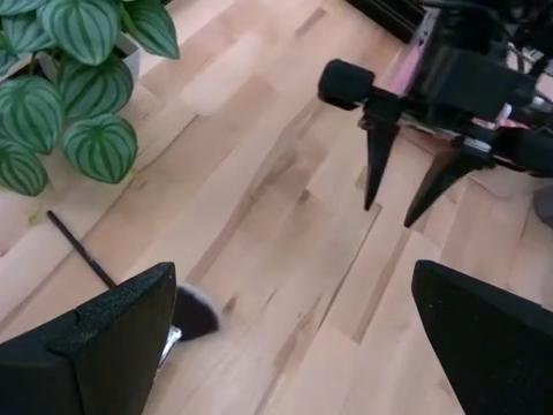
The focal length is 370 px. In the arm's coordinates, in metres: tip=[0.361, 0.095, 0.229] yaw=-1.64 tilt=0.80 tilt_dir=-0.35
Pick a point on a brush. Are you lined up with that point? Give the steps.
Brush: pixel (195, 318)
Going straight down, the gripper lands at: (198, 342)
Offset right in the image: about -0.005 m
Offset up in the image: about 0.019 m
Image right, in the arm's axes = (cos(yaw), sin(yaw)) = (cos(-1.64), sin(-1.64)) = (-0.069, -0.998)
Image up, in the arm's axes = (-sin(yaw), cos(yaw)) = (0.998, -0.069)
Move = offset right * image right + offset up * image up = -0.005 * (-0.069, -0.998) + 0.019 * (0.998, -0.069) = (0.019, 0.004) m
New position = tip + move = (0.361, 0.095) + (0.019, 0.004) = (0.380, 0.099) m
Length of the move = sqrt(0.019^2 + 0.004^2) = 0.019 m
Lined up (within 0.02 m)? 0.019 < 0.02, so yes
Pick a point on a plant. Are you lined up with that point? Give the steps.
Plant: pixel (39, 110)
Going straight down, the gripper lands at: (198, 342)
Offset right in the image: about -0.141 m
Offset up in the image: about 0.161 m
Image right, in the arm's axes = (cos(yaw), sin(yaw)) = (cos(-1.64), sin(-1.64)) = (-0.069, -0.998)
Image up, in the arm's axes = (-sin(yaw), cos(yaw)) = (0.998, -0.069)
Move = offset right * image right + offset up * image up = -0.141 * (-0.069, -0.998) + 0.161 * (0.998, -0.069) = (0.170, 0.130) m
New position = tip + move = (0.361, 0.095) + (0.170, 0.130) = (0.531, 0.225) m
Length of the move = sqrt(0.170^2 + 0.130^2) = 0.214 m
Lined up (within 0.02 m)? 0.214 >= 0.02, so no
